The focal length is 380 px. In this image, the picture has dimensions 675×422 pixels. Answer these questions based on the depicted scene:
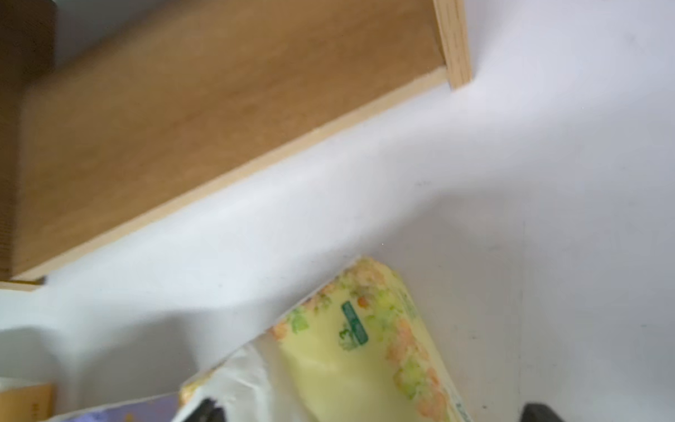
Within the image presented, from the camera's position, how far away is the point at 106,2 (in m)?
0.351

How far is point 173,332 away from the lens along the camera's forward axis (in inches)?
8.62

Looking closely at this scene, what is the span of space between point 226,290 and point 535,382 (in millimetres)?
158

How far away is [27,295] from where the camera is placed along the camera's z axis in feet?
0.897

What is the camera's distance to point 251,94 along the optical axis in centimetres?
22.2

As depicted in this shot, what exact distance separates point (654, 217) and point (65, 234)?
0.321m

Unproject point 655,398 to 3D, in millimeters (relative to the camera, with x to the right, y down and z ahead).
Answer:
(120, 66, 134)

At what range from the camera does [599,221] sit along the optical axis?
15.5 centimetres

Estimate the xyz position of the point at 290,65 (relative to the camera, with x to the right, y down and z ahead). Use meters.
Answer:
(-0.026, -0.078, 0.217)

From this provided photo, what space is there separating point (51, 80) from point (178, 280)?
20.2cm

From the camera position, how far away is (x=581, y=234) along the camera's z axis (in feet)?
0.512

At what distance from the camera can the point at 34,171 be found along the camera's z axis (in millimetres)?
282

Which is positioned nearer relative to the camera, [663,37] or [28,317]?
[663,37]

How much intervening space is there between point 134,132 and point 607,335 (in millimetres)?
279

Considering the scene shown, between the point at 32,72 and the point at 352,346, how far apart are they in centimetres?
35.9

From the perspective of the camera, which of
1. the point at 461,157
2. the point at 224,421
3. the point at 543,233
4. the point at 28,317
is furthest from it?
the point at 28,317

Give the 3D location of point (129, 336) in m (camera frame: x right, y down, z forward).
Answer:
(-0.122, 0.069, 0.230)

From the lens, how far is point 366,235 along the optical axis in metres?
0.190

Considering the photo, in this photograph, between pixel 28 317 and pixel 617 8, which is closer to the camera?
pixel 617 8

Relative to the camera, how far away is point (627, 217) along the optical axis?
151mm

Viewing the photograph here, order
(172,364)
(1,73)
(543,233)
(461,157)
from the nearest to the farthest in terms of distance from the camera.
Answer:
1. (543,233)
2. (461,157)
3. (172,364)
4. (1,73)

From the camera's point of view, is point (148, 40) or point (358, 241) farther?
point (148, 40)

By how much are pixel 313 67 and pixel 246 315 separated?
5.15 inches
